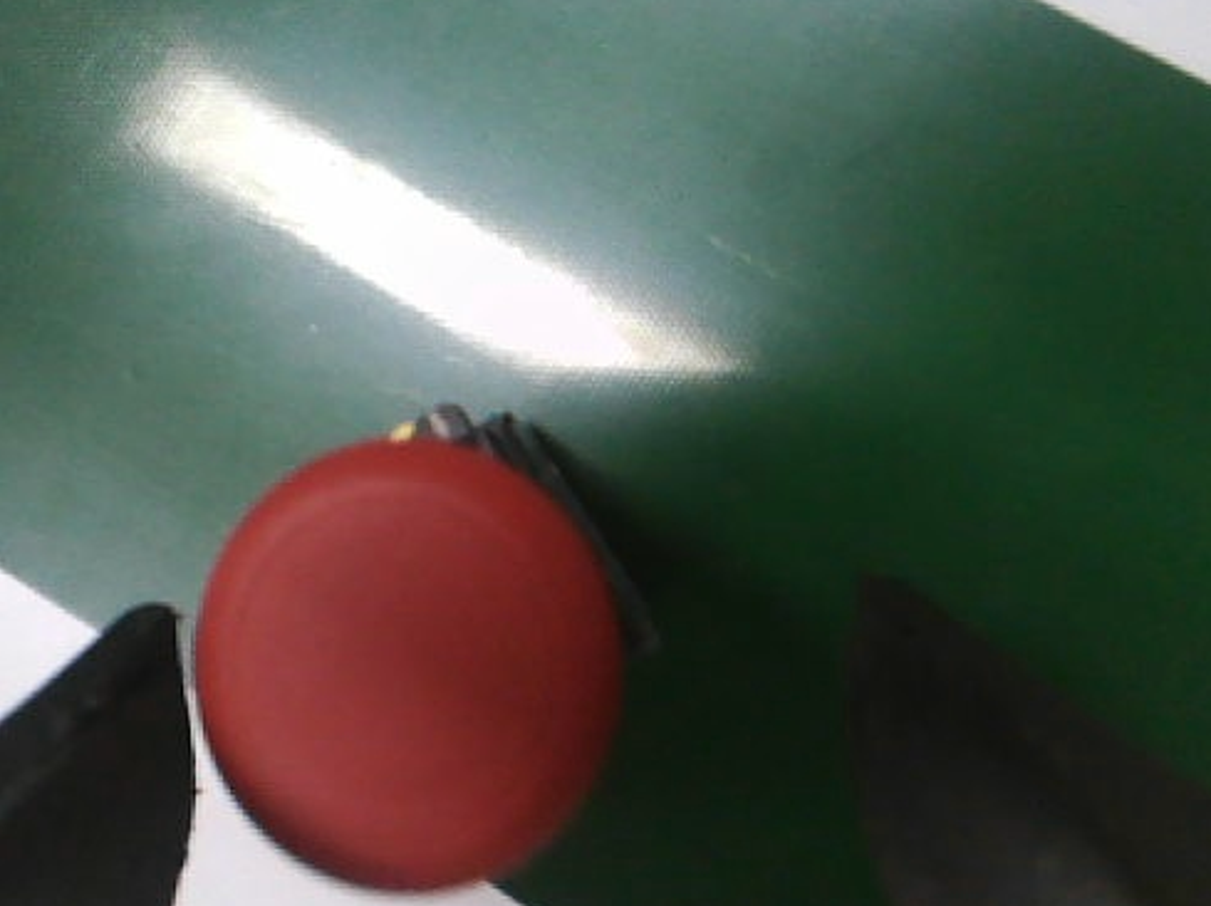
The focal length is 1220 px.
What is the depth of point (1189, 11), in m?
0.242
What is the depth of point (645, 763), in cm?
17.6
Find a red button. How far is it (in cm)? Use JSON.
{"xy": [409, 644], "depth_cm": 10.0}
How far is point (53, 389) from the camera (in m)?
0.196
